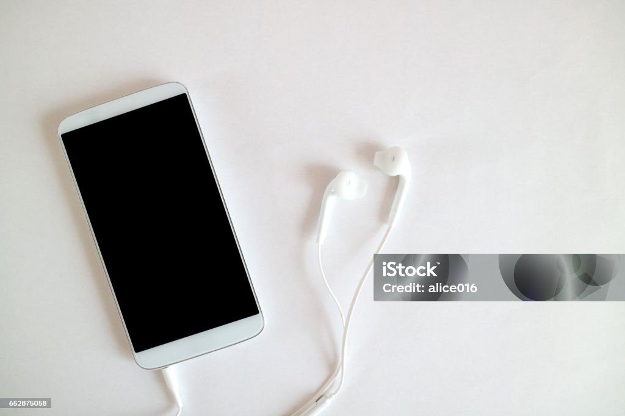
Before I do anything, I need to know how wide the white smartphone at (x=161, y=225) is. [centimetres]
About 7 cm across.

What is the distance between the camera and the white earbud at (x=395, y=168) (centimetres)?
That's 24 cm.

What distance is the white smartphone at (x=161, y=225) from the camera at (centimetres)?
25 cm or so.

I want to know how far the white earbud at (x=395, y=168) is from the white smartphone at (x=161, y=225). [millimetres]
About 132 mm apart.

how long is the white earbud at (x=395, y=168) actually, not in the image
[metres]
That's around 0.04 m.

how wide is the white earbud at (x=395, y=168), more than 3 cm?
no

